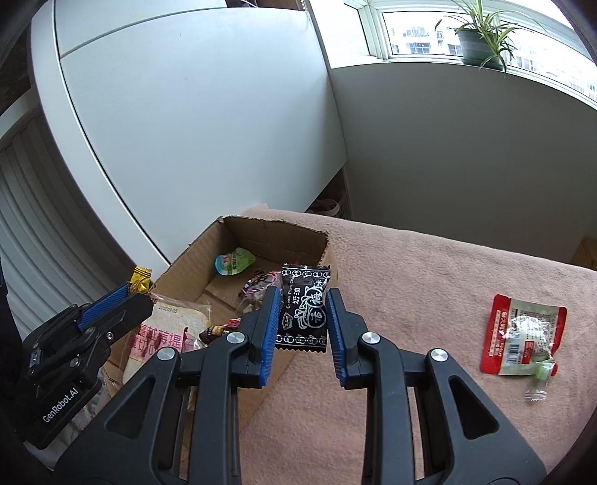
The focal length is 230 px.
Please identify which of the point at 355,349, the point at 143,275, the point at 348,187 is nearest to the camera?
the point at 355,349

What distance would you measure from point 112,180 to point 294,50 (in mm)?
491

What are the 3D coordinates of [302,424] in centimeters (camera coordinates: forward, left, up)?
(14.0, -0.3, -15.4)

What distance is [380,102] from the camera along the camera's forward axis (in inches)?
21.38

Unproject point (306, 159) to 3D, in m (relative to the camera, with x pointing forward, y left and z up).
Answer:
(0.560, -0.019, 0.193)

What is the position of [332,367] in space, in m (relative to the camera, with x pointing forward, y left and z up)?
(0.176, -0.029, -0.115)

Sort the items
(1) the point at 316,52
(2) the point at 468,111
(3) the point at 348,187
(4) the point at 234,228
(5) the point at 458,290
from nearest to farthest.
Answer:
(5) the point at 458,290 < (4) the point at 234,228 < (2) the point at 468,111 < (1) the point at 316,52 < (3) the point at 348,187

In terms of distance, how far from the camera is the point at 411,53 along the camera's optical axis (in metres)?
0.860

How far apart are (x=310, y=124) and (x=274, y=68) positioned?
182mm

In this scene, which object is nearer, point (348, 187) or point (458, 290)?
point (458, 290)

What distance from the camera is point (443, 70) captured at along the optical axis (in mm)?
379

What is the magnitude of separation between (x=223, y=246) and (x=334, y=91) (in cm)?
57.3

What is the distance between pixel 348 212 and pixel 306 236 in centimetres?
68.7

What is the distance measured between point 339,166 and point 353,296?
0.563 meters

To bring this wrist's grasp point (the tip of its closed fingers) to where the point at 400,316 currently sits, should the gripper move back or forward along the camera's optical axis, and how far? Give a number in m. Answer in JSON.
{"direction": "forward", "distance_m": 0.064}

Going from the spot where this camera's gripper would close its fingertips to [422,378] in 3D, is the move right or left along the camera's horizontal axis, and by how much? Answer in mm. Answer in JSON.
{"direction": "right", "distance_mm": 43}

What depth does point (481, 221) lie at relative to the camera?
1.895 ft

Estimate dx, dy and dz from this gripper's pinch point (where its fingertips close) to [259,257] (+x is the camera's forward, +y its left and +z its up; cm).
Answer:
(17.4, 5.4, 0.7)

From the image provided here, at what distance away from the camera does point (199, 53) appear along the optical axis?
0.256 m

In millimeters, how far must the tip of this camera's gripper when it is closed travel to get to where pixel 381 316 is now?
111

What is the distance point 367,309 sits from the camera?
0.683 feet

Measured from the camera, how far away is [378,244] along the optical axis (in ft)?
0.864

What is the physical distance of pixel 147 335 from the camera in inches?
6.65

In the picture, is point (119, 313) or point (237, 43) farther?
point (237, 43)

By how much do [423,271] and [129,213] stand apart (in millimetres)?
363

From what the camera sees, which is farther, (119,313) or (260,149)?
(260,149)

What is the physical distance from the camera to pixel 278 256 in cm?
27.9
